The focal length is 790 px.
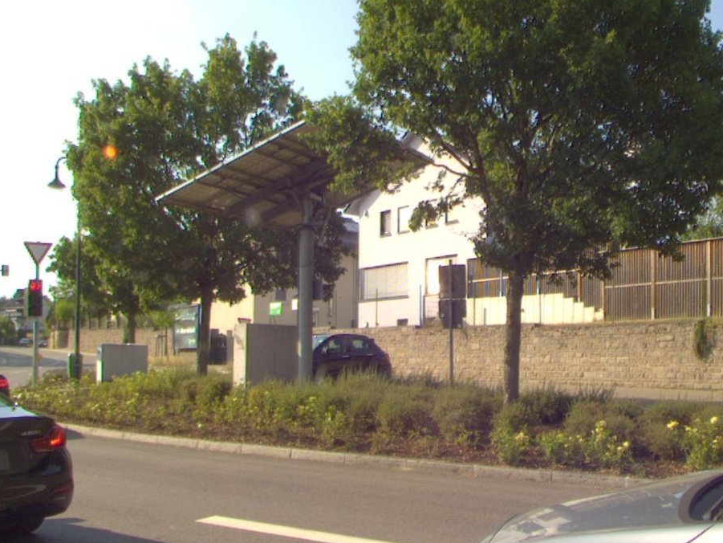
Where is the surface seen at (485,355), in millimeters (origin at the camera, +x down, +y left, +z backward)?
(3098, -4769, -29860)

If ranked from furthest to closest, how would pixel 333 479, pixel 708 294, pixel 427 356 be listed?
pixel 427 356 → pixel 708 294 → pixel 333 479

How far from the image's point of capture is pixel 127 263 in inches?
696

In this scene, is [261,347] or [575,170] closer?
[575,170]

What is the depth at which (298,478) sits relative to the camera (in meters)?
9.14

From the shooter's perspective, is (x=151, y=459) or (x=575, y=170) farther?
(x=151, y=459)

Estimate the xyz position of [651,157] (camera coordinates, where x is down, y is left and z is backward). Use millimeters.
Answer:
(-1284, -3413, -9159)

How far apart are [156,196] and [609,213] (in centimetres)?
1093

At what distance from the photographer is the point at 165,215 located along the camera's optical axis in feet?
60.4

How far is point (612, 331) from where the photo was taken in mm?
25361

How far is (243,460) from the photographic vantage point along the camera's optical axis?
10569 mm

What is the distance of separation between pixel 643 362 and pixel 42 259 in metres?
19.3

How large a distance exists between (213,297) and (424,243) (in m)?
22.5

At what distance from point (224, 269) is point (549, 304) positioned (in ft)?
52.2

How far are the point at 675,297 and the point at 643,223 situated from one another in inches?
675

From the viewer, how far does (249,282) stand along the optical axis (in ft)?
61.6

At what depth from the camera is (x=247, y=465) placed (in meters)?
10.3

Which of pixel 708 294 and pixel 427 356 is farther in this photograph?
pixel 427 356

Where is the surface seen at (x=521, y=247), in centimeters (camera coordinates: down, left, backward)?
(-31, -220, -1067)

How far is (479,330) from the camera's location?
30.3 m

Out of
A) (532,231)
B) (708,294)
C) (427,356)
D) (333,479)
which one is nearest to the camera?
(333,479)

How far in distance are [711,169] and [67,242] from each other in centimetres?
2758

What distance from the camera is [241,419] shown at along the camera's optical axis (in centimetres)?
1225
